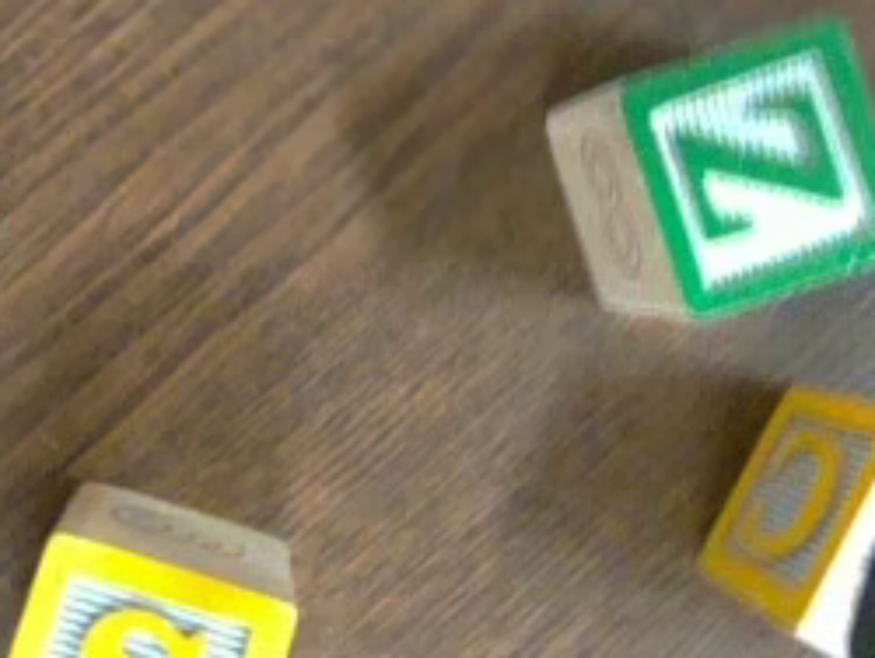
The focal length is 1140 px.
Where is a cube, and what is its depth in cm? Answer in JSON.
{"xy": [722, 162], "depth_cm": 13.7}
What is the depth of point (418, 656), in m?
0.164
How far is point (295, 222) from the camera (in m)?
0.165
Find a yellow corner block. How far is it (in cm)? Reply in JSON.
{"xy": [831, 432], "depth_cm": 15.1}
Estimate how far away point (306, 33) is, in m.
0.166
